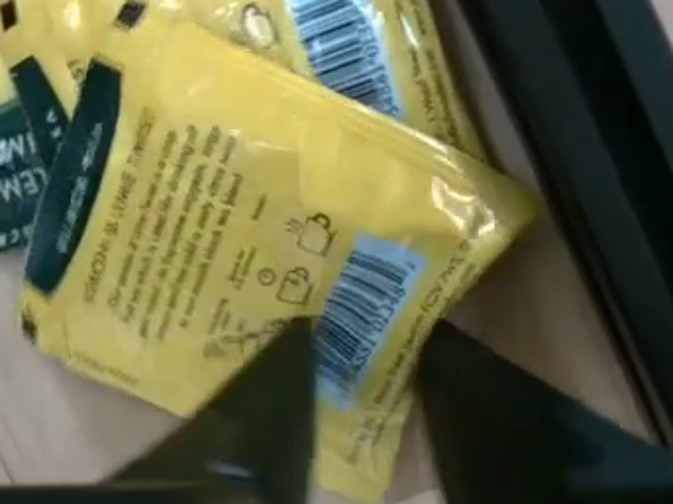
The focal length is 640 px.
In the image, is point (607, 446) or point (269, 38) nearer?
point (607, 446)

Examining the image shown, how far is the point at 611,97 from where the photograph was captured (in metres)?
0.084

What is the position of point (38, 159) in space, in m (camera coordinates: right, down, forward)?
(-0.050, -0.015, 0.104)

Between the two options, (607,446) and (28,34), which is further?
(28,34)

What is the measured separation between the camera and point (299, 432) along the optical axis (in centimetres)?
8.2

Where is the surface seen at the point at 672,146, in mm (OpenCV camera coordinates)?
(42, -13, 81)

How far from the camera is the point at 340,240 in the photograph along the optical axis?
0.093 meters

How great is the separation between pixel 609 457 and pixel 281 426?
0.109 ft

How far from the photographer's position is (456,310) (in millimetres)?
102

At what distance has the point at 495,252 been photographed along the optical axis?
3.58 inches

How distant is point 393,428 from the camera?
0.327ft

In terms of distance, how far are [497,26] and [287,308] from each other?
50mm

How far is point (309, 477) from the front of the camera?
0.323 ft

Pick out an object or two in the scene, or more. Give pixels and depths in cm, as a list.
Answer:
- black frame rail [617, 189]: 8.4 cm

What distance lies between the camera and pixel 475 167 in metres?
0.090

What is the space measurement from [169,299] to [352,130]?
38mm

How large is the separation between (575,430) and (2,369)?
96 mm
